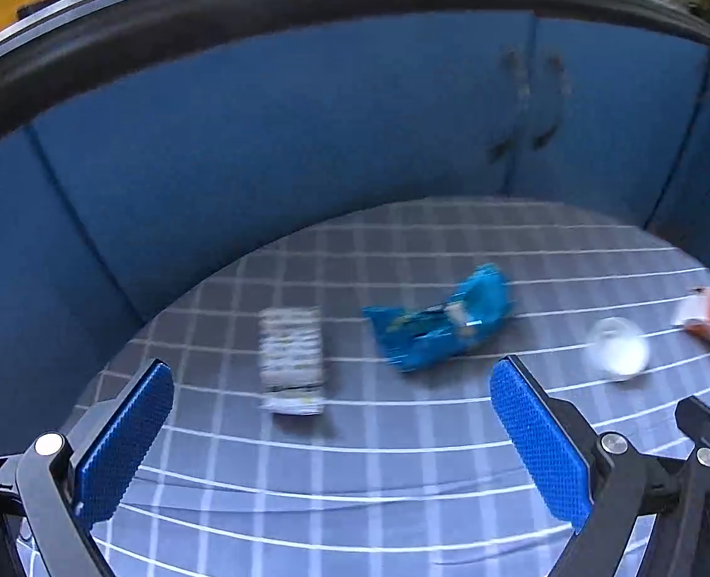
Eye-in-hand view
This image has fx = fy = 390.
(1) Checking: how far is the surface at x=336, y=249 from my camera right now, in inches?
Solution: Looks like 10.0 in.
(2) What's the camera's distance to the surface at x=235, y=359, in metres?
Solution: It's about 0.205 m away.
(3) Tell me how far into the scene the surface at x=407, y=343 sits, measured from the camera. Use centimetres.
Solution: That's 19.3 cm.
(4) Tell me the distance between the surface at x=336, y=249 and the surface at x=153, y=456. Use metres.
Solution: My estimate is 0.168 m.
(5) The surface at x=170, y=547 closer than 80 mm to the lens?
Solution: No.
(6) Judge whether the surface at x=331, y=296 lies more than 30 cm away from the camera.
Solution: No.
